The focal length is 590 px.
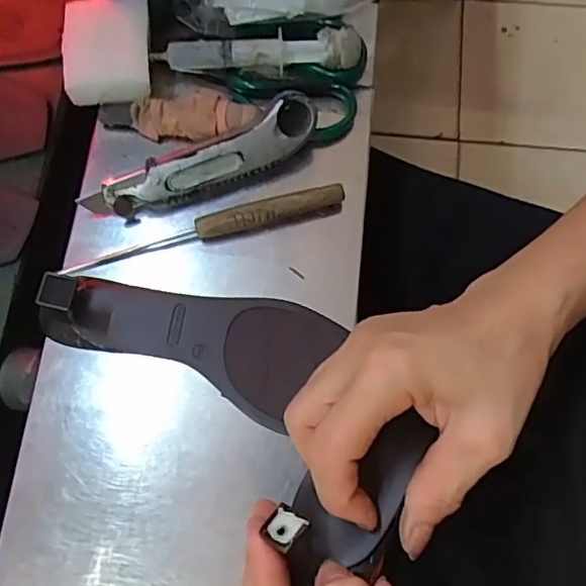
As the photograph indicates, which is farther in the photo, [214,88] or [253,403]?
[214,88]

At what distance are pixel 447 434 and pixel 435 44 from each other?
1.38 m

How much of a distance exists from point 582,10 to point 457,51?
1.163ft

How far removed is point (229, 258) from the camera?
0.40 metres

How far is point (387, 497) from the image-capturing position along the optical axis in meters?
0.26

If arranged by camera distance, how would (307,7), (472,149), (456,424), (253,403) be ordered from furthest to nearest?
(472,149) > (307,7) > (253,403) > (456,424)

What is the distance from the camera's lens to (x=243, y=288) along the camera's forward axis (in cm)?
38.6

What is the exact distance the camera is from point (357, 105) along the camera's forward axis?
16.94 inches

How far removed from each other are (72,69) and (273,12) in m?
0.14

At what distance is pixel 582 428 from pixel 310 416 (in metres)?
0.13

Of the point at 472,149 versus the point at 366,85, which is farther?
the point at 472,149

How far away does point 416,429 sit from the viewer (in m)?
0.26

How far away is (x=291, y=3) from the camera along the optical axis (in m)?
0.41

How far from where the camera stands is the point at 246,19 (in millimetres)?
421

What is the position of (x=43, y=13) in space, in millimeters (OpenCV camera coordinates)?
(-199, -224, 476)

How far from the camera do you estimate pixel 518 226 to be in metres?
0.52

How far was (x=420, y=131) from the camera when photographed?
135.6 centimetres

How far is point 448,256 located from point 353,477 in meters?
0.33

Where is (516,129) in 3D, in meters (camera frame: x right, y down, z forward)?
(0.505, -0.368, 1.342)

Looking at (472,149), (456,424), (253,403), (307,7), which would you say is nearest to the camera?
(456,424)

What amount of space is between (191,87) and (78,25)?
3.31 inches

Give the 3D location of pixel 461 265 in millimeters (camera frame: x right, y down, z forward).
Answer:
(149, -25, 527)

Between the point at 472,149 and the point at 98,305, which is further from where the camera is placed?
the point at 472,149
